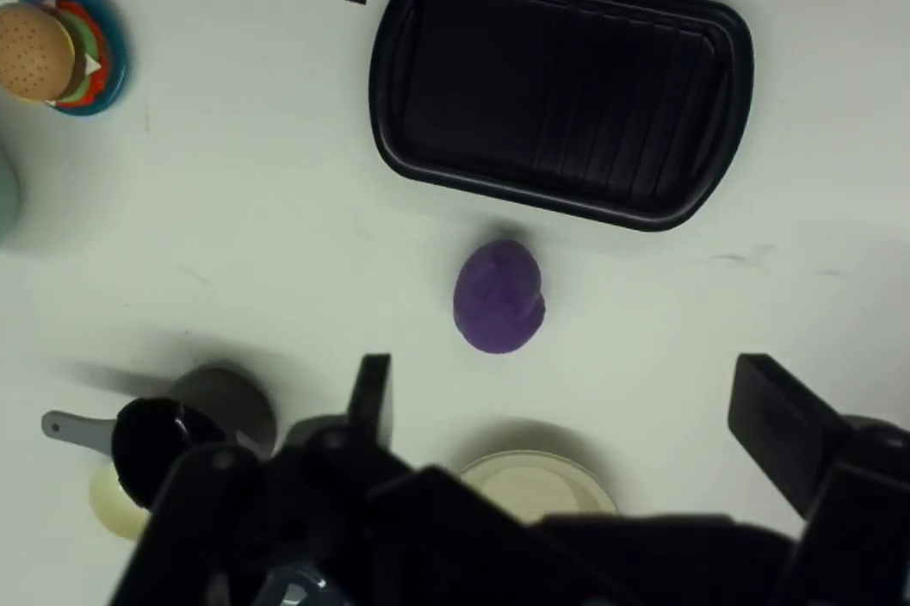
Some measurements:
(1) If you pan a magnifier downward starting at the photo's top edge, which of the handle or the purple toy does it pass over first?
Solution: the purple toy
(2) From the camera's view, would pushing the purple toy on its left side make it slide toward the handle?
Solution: no
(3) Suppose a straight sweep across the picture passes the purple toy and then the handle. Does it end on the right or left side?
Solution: left
